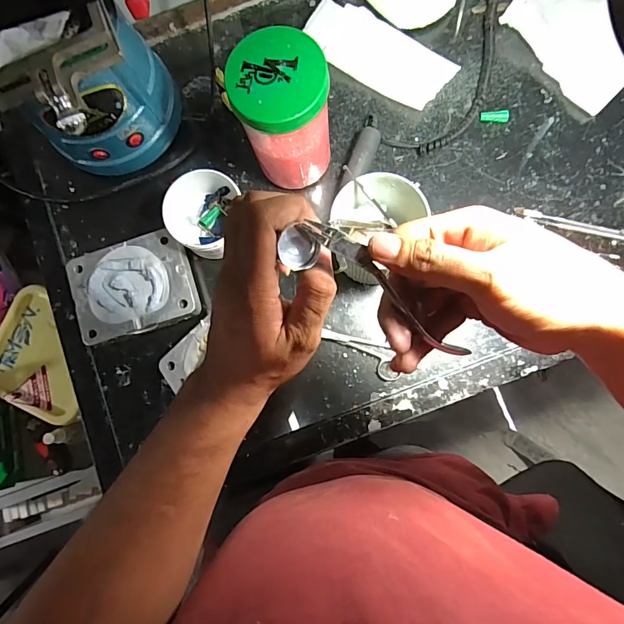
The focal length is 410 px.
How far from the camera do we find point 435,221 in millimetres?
228

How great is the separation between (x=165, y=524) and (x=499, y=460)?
1.163 meters

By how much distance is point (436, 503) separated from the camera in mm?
281

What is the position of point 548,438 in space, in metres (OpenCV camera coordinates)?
(0.674, 0.361, 1.171)

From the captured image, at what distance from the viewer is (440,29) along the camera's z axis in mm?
548

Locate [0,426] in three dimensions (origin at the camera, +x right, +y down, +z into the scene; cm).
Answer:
(-50.1, 18.3, 66.1)

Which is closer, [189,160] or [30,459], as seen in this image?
[189,160]

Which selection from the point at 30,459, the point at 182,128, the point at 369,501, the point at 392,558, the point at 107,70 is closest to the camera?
the point at 392,558

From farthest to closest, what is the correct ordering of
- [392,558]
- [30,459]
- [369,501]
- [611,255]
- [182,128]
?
[30,459]
[182,128]
[611,255]
[369,501]
[392,558]

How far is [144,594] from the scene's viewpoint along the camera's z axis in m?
0.256

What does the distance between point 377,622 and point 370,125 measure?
1.634 feet

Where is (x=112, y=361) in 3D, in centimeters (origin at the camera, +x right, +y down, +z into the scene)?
(-24.9, 6.2, 51.3)

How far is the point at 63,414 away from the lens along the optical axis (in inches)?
23.61

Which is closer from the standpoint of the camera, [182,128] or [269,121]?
[269,121]

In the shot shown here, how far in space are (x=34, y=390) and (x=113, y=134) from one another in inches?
15.33

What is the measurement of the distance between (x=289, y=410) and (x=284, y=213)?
1.064 ft

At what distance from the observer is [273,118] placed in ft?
1.235

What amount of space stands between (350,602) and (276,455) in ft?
0.967

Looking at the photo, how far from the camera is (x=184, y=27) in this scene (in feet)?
1.865

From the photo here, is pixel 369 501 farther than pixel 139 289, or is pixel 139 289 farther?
pixel 139 289

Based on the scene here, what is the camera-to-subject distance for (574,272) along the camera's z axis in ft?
0.703

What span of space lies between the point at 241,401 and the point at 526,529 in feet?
1.047

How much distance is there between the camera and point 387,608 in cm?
19.7
